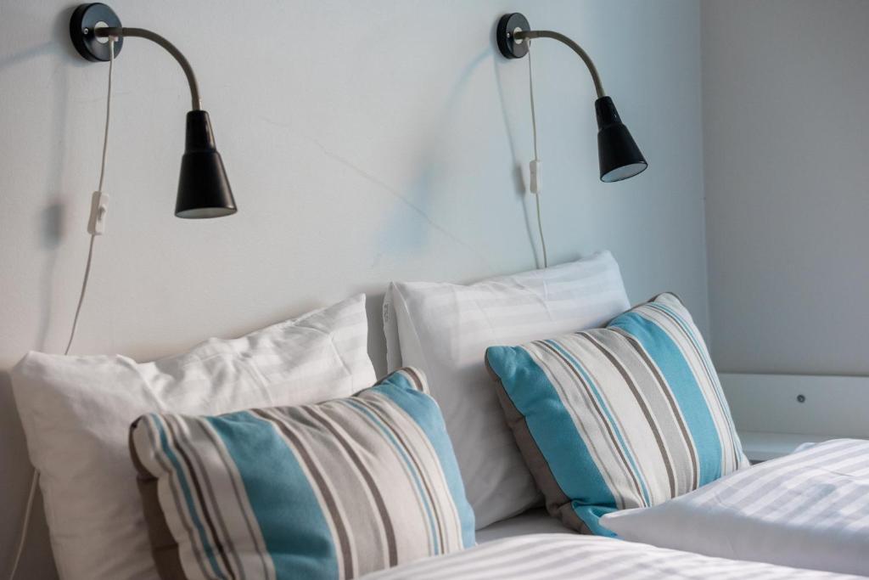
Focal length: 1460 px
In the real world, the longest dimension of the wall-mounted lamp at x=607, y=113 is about 0.37 metres.
